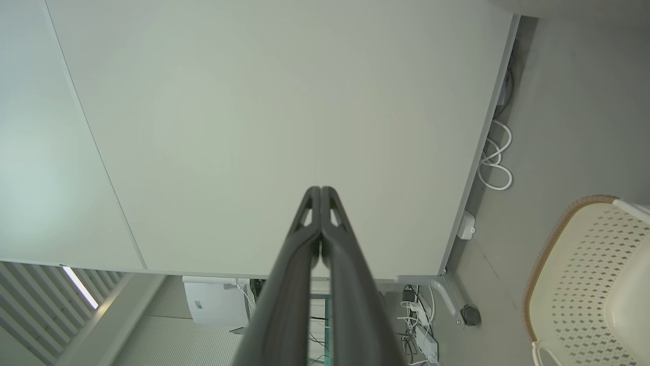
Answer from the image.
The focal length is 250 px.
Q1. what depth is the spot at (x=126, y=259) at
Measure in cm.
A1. It's about 95.1 centimetres away.

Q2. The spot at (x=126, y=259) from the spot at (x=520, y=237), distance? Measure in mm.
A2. That's roughly 1352 millimetres.

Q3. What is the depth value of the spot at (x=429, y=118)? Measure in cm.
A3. It's about 68.8 centimetres away.

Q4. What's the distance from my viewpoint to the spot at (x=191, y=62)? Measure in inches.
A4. That's 24.5 inches.

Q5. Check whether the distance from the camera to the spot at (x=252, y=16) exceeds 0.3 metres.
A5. Yes

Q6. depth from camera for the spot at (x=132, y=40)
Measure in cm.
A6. The camera is 59.5 centimetres from the spot at (x=132, y=40).

